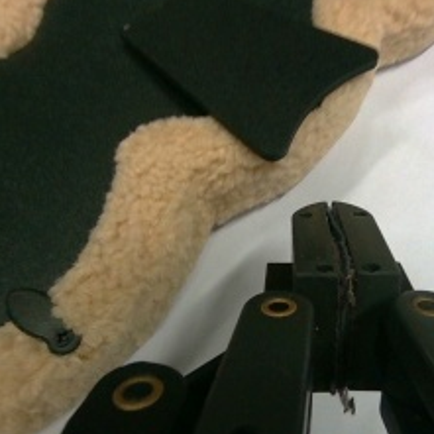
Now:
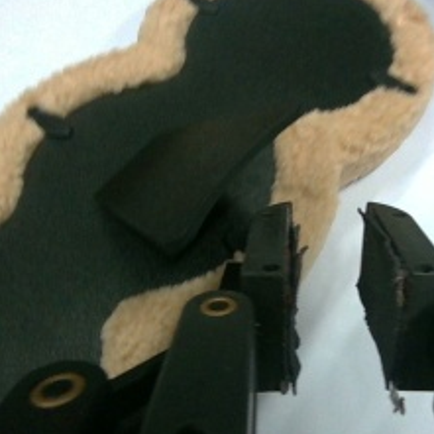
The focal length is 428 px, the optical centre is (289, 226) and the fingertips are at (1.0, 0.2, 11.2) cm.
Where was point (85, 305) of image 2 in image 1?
[101, 128]
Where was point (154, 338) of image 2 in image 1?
[173, 159]
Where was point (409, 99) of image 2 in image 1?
out of view
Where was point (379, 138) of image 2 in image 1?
[425, 8]
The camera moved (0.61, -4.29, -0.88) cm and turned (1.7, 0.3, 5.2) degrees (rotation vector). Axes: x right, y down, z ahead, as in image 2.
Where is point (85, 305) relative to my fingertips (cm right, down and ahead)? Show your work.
Match in image 1: (101, 128)
Lens distortion: small
With the camera's turn undone = (101, 128) rotated by (-1.7, -0.3, -5.2) degrees = (92, 158)
Disparity in y = 158 − 305 = -147 px
Pixels from centre = 158 − 226 = -68 px
Depth = (focal length × move down − pixels from centre × move ahead) ÷ disparity = (428 × (-4.29) − (-68) × (-0.88)) ÷ (-147) = (-1836.12 − 59.84) ÷ (-147) = -1895.96 ÷ (-147) = 12.9 cm
Right of the camera = (x − centre x) × depth ÷ focal length = (85 − 289) × 12.9 ÷ 428 = -6.1 cm
Down from the camera = (y − centre y) × depth ÷ focal length = (305 − 226) × 12.9 ÷ 428 = 2.4 cm
Offset = (right, down, depth) − fingertips = (-6.1, 2.4, 12.9) − (1.0, 0.2, 11.2) = (-7.1, 2.2, 1.7) cm
Would closing now pinch that exact spot? no
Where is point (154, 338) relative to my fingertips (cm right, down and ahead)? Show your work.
Match in image 1: (173, 159)
Lens distortion: small
With the camera's turn undone = (173, 159) rotated by (-1.7, -0.3, -5.2) degrees = (166, 183)
Disparity in y = 183 − 338 = -155 px
Pixels from centre = 183 − 226 = -43 px
Depth = (focal length × move down − pixels from centre × move ahead) ÷ disparity = (428 × (-4.29) − (-43) × (-0.88)) ÷ (-155) = (-1836.12 − 37.84) ÷ (-155) = -1873.96 ÷ (-155) = 12.1 cm
Right of the camera = (x − centre x) × depth ÷ focal length = (154 − 289) × 12.1 ÷ 428 = -3.8 cm
Down from the camera = (y − centre y) × depth ÷ focal length = (338 − 226) × 12.1 ÷ 428 = 3.2 cm
Offset = (right, down, depth) − fingertips = (-3.8, 3.2, 12.1) − (1.0, 0.2, 11.2) = (-4.8, 3.0, 0.9) cm
Would closing now pinch that exact spot? no
